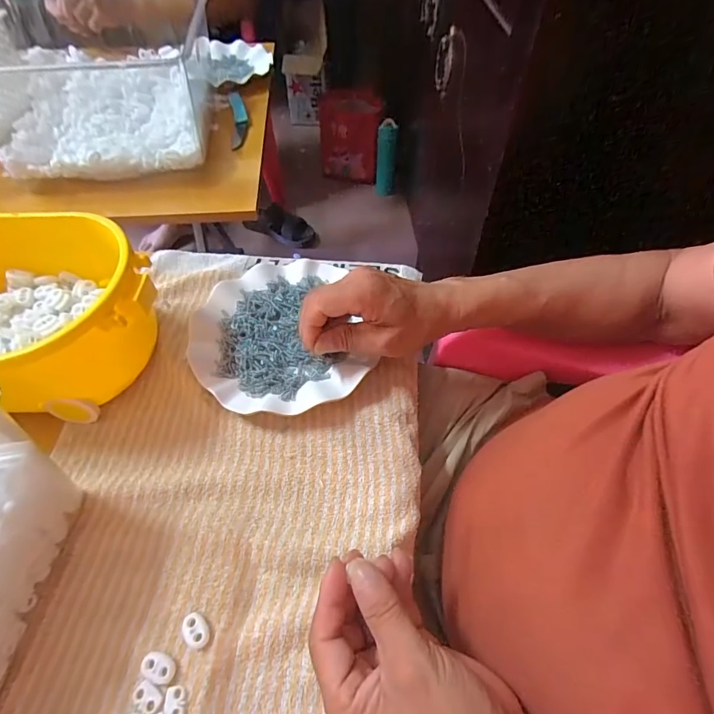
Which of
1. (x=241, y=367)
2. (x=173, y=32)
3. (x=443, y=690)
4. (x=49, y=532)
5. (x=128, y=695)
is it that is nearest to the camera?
(x=443, y=690)

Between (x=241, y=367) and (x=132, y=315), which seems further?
(x=241, y=367)

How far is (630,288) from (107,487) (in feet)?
1.557

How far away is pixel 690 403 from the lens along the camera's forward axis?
22.7 centimetres

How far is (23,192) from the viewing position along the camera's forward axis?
1.919ft

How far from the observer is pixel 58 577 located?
287 millimetres

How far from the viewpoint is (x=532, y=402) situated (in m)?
0.431

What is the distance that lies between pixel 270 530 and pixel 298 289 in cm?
24.0

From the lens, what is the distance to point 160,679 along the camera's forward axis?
0.802 feet

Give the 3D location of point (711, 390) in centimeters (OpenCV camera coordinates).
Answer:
(18.8, 1.9, 21.9)

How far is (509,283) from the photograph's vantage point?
366 millimetres

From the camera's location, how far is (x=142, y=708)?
0.782ft

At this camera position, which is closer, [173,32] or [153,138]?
[153,138]

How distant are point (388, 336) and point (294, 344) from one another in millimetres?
111

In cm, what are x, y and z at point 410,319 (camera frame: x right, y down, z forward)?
(4.1, -2.8, 32.8)

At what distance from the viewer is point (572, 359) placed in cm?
42.5

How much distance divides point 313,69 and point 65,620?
1.801 metres

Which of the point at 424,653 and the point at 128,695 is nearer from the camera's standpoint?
the point at 424,653

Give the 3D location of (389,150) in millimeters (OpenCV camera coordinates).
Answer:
(97, -626, 1315)

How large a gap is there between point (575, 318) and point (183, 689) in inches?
16.52

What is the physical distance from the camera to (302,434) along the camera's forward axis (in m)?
0.354

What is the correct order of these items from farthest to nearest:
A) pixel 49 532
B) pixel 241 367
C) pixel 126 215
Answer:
pixel 126 215
pixel 241 367
pixel 49 532

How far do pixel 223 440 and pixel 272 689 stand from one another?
0.184m
